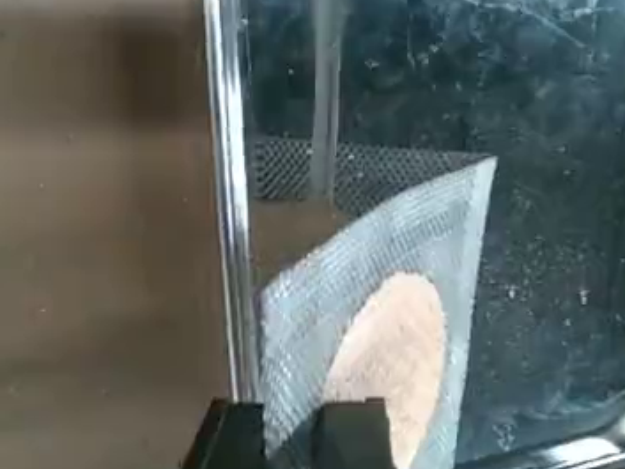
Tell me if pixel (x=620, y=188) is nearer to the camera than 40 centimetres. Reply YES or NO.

YES

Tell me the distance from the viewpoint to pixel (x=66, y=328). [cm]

20.3 centimetres

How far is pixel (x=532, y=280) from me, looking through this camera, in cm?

24.8 centimetres

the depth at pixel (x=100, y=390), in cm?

21.3 centimetres

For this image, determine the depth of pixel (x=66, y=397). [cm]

21.1 centimetres

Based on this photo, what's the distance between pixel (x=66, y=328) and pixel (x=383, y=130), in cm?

11.1 centimetres

